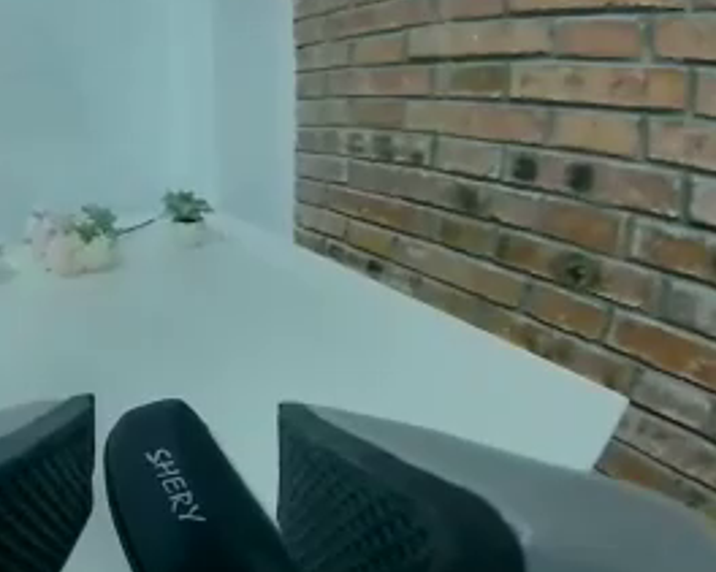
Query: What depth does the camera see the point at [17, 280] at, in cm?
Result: 41.9 cm from the camera.
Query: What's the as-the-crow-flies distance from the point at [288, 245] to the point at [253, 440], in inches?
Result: 16.3 in or so.
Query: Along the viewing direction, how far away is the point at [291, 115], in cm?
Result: 86.4 cm.
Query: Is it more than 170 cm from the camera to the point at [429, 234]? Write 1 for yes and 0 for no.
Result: 0
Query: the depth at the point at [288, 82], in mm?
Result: The camera is 831 mm from the point at [288, 82].
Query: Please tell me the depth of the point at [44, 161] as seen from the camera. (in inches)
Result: It's roughly 24.6 in from the lens.
